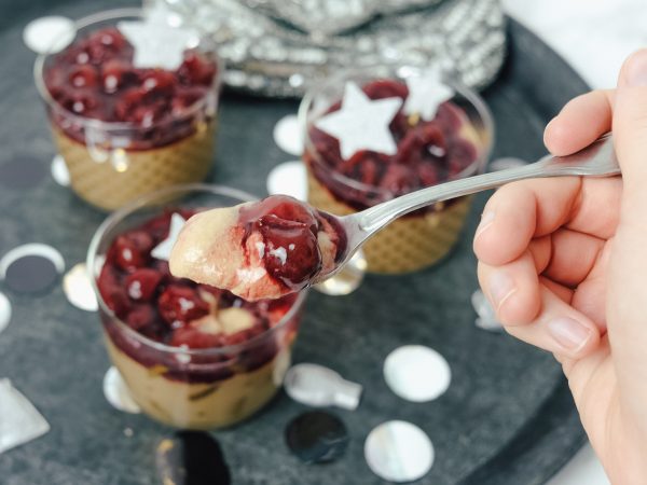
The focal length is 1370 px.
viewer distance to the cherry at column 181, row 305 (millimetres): 464
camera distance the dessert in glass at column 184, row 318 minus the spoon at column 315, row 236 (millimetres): 65
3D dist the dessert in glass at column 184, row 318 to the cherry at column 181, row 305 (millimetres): 5
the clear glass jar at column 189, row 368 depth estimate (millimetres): 458
